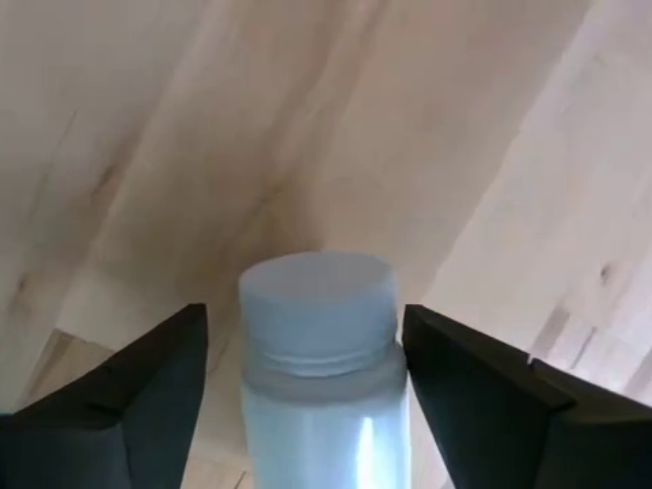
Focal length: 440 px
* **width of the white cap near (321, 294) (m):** 0.032
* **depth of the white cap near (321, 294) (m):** 0.090
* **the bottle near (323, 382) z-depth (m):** 0.090
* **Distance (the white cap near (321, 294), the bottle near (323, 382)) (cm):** 1.8
